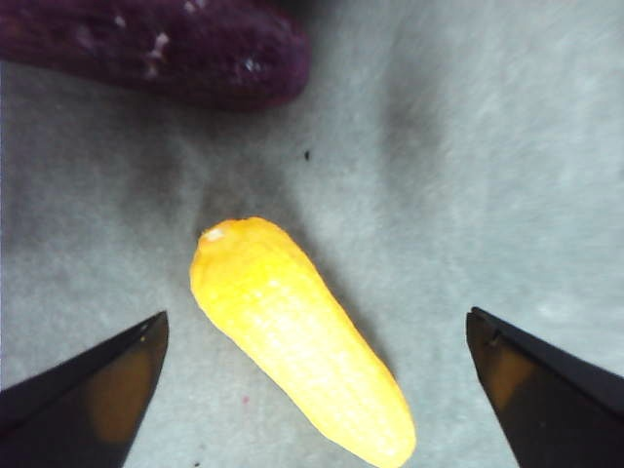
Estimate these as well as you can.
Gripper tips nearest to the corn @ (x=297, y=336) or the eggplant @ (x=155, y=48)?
closer: the corn
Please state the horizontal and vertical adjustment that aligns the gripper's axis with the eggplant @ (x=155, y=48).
left by 5.1 cm / up by 7.8 cm
